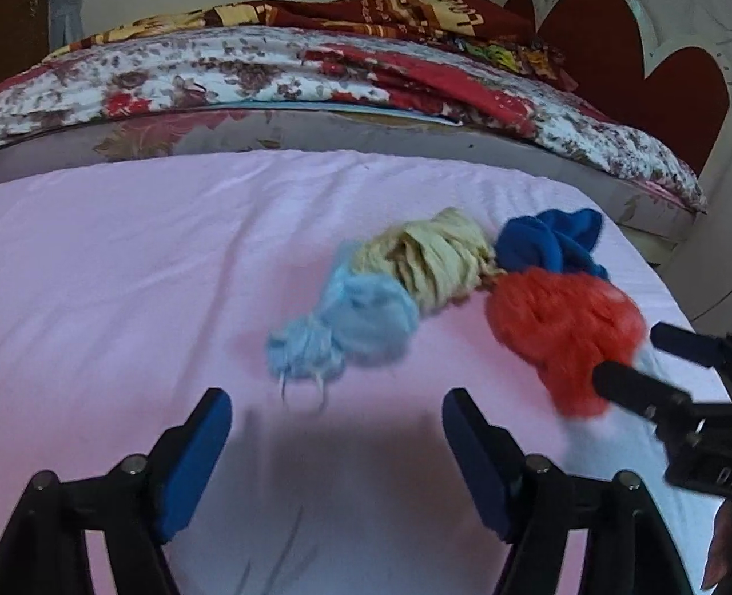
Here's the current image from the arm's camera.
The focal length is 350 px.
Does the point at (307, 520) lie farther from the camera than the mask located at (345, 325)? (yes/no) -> no
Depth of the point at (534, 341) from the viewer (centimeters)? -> about 17.5 cm
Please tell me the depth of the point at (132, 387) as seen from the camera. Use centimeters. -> about 13.4 cm
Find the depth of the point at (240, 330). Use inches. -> about 6.7 in
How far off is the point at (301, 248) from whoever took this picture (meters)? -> about 0.222 m
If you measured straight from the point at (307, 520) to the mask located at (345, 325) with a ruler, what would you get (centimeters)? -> about 8.4 cm
